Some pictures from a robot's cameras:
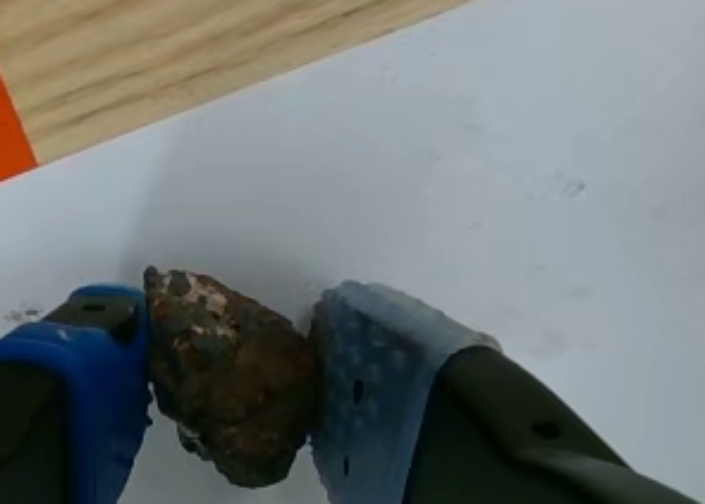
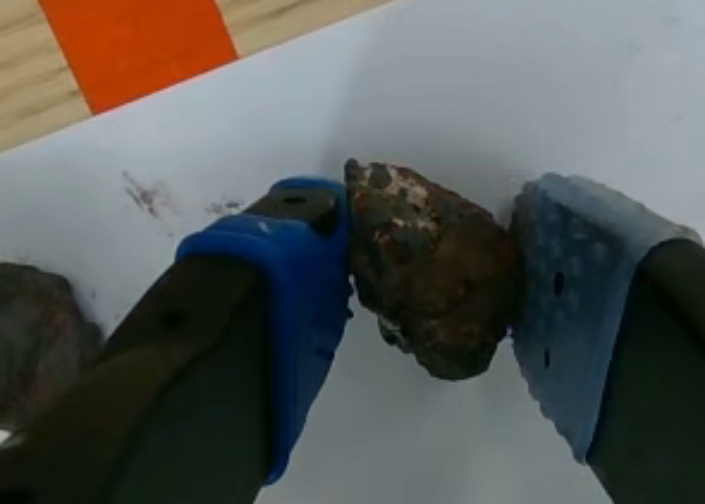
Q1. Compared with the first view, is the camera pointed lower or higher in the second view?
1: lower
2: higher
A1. 1

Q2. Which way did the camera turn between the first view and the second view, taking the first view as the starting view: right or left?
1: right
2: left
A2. 2

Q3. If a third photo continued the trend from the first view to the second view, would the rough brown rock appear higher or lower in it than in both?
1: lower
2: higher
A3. 2

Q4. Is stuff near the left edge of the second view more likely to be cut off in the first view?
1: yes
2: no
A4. 1

